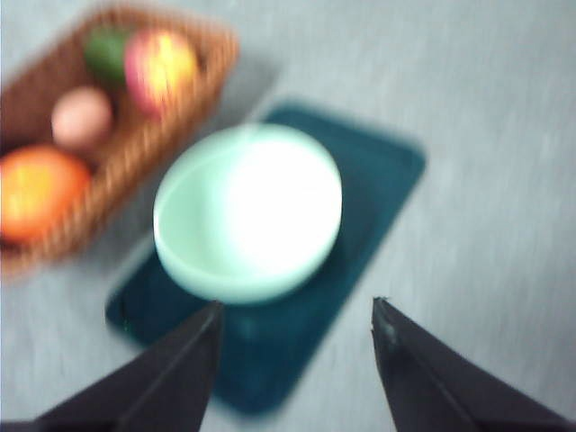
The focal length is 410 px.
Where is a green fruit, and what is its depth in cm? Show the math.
Position in the image: (104, 45)
Endpoints: (102, 81), (109, 28)
Size in pixels = √((109 − 102)² + (81 − 28)²) = 53 px
Actual size ≈ 5.3 cm
Depth = focal length × actual size / size in pixels = 410 × 5.3 / 53 = 41.0 cm
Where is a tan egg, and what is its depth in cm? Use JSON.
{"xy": [83, 112], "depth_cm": 38.2}
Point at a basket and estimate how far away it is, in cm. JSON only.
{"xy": [140, 143], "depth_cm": 32.6}
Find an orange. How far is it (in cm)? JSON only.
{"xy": [42, 177], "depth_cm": 31.6}
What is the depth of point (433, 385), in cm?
7.9
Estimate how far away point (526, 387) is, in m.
0.26
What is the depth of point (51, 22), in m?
0.54
